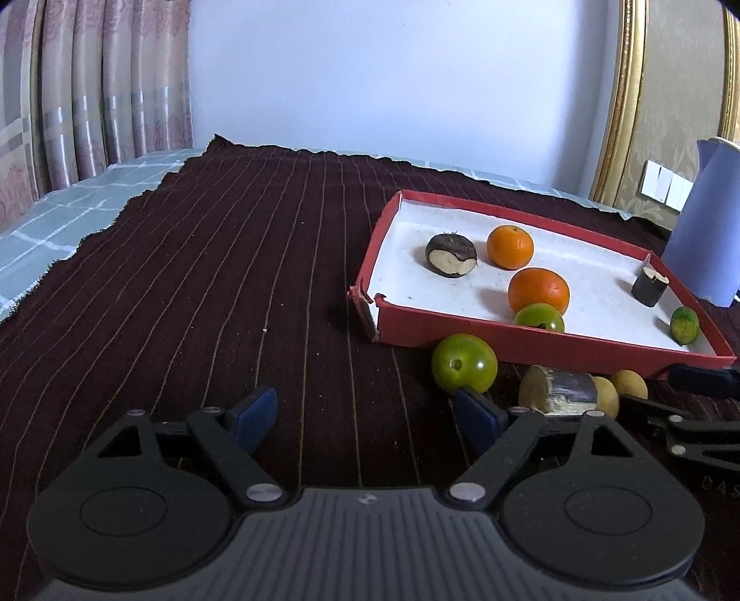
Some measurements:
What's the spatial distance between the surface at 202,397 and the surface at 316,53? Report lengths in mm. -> 933 millimeters
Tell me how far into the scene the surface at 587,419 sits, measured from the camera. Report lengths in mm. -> 82 millimeters
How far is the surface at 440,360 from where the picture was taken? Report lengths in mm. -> 162 millimeters
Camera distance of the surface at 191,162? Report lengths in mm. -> 500 millimeters
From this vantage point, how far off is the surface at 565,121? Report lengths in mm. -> 677 millimeters
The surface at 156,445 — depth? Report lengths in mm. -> 71 millimeters
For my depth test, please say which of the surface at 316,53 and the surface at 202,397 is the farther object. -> the surface at 316,53
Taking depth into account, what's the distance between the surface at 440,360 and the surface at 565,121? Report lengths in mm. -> 852 millimeters
